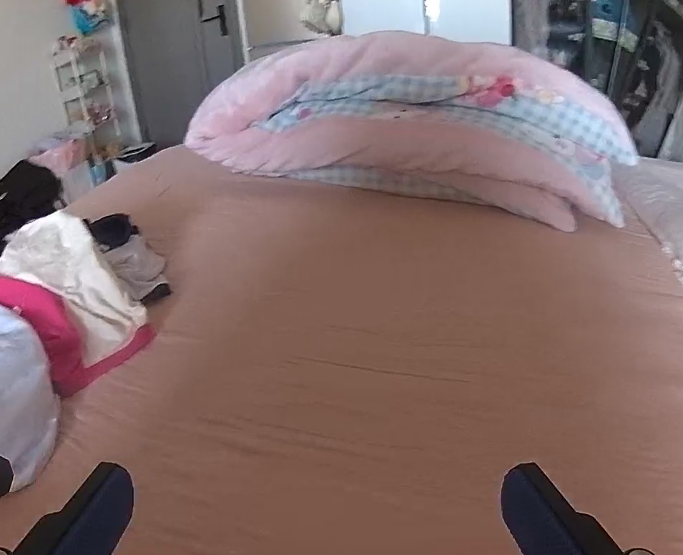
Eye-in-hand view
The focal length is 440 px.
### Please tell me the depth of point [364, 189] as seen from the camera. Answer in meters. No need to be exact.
~0.97 m.

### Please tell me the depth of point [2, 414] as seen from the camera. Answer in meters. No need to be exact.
~0.36 m.

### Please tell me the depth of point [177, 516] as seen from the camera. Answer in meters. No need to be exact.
~0.34 m.

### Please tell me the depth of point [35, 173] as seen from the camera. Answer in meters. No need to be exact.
~1.79 m.

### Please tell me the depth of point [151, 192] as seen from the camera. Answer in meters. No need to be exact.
~1.07 m.

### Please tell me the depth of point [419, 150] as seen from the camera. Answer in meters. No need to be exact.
~0.81 m.

